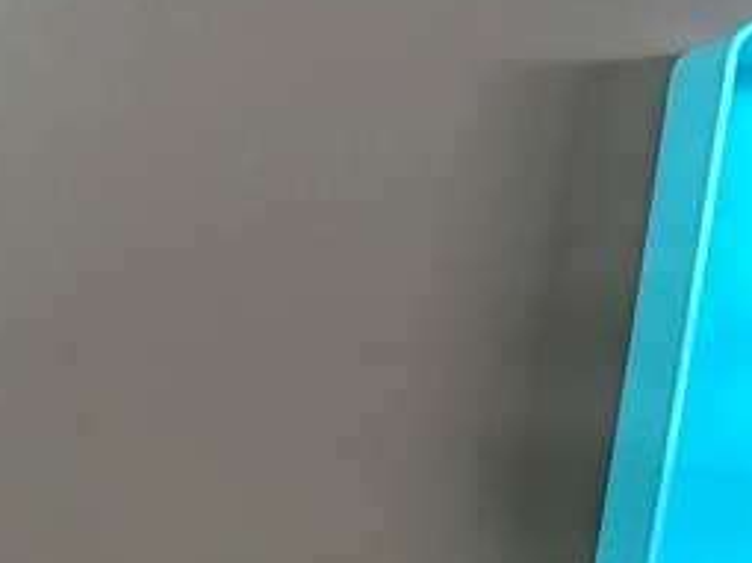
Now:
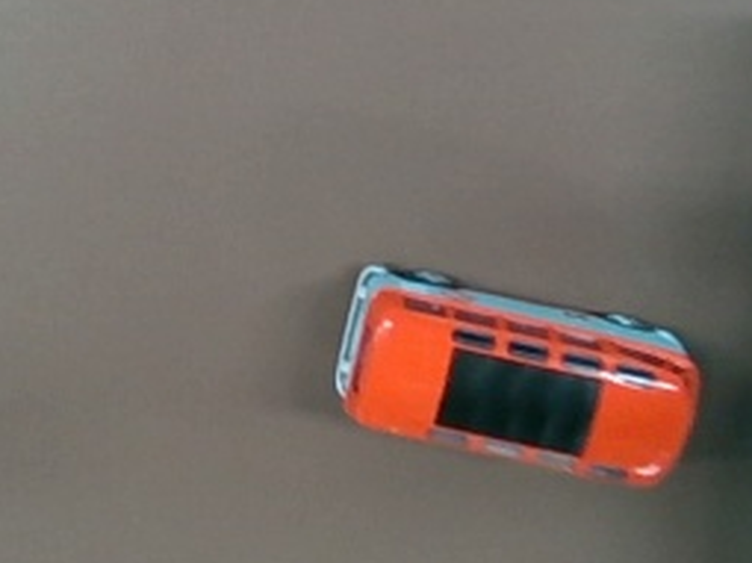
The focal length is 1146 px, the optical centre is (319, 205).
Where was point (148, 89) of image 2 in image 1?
[122, 108]
